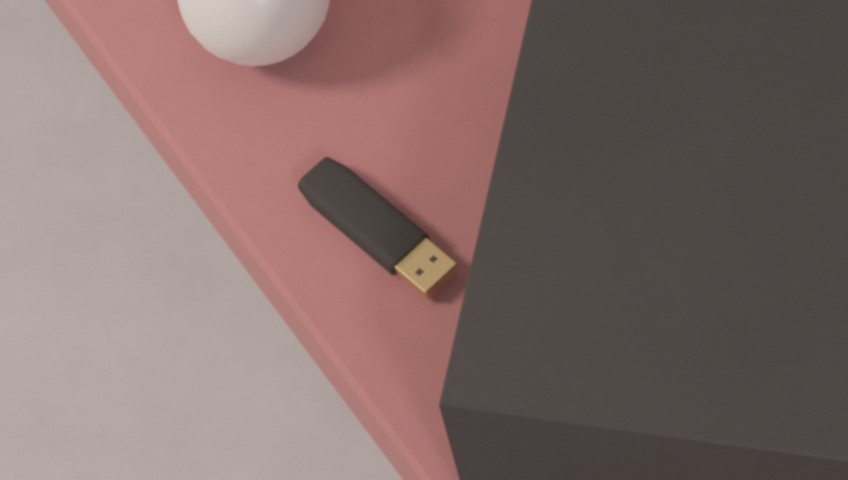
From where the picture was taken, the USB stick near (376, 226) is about 81 centimeters away.
